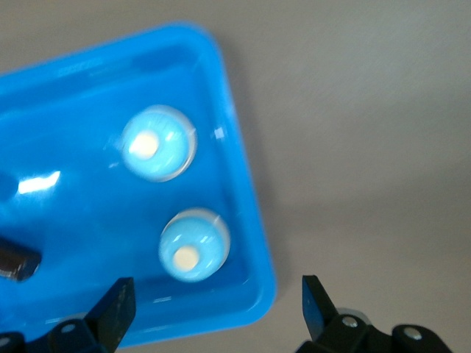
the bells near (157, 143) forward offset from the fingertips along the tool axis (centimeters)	7.2
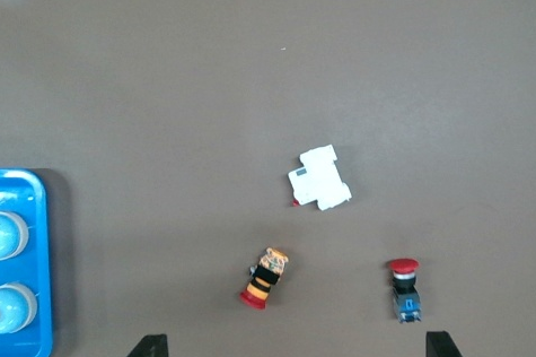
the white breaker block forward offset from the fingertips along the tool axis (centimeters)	40.2
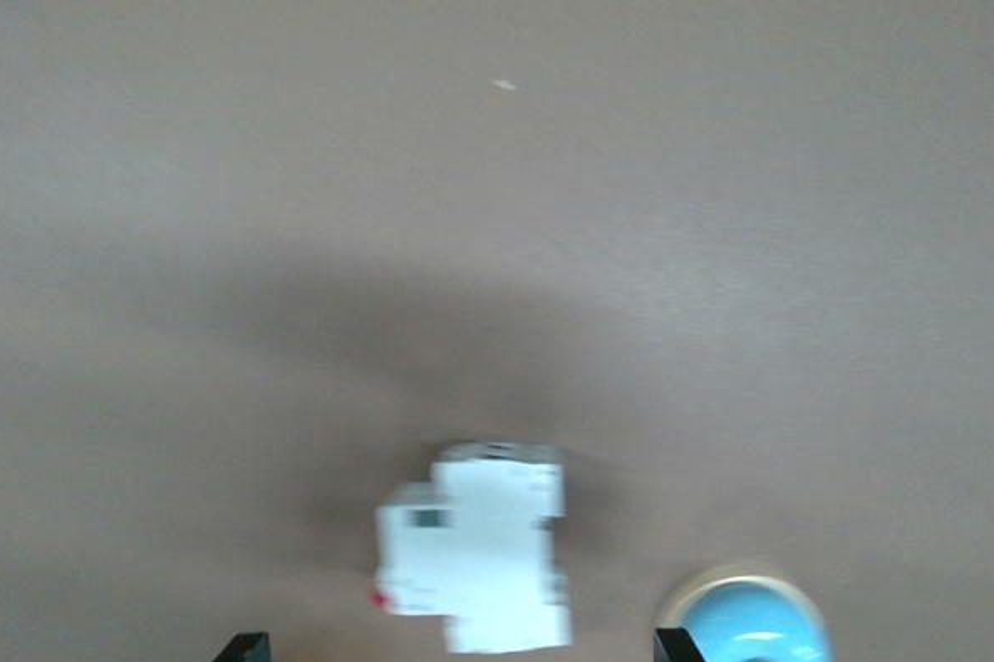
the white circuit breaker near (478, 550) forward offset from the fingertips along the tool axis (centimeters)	8.2
